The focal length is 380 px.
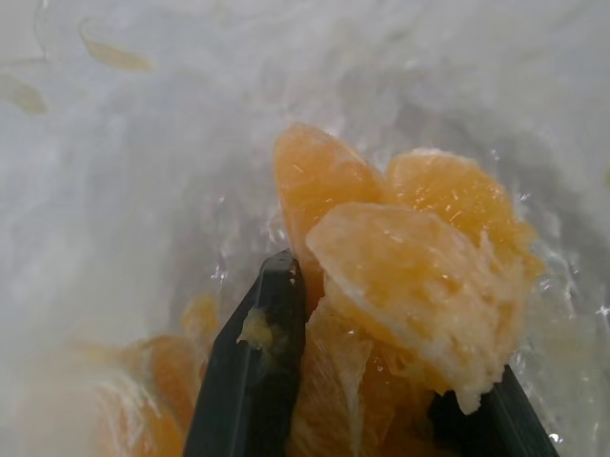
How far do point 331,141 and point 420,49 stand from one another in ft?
0.189

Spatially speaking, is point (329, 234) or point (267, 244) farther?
point (267, 244)

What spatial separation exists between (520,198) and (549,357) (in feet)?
0.146

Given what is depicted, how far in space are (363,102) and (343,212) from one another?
2.55 inches

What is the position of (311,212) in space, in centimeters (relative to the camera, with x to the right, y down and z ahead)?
(0.2, -0.4, 8.2)

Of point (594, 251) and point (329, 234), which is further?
point (594, 251)

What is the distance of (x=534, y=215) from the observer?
102mm

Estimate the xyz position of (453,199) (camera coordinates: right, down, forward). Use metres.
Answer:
(0.032, -0.007, 0.080)

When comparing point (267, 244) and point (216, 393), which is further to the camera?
point (267, 244)

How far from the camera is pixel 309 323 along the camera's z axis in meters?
0.067

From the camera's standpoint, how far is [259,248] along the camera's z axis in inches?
4.46

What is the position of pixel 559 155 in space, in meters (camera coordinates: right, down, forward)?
(0.071, -0.021, 0.102)

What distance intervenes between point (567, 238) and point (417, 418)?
0.070 meters

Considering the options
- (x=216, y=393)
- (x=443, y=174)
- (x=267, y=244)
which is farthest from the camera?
(x=267, y=244)

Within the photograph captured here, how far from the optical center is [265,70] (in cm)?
12.2

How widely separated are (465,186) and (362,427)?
55mm

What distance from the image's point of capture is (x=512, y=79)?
113mm

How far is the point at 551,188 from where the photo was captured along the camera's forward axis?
100 mm

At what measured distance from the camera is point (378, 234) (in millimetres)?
63

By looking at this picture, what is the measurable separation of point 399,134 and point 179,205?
75 mm

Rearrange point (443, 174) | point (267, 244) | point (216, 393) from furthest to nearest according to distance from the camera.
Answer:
point (267, 244) → point (443, 174) → point (216, 393)

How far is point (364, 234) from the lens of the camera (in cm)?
6.3

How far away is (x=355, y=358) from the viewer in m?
0.062
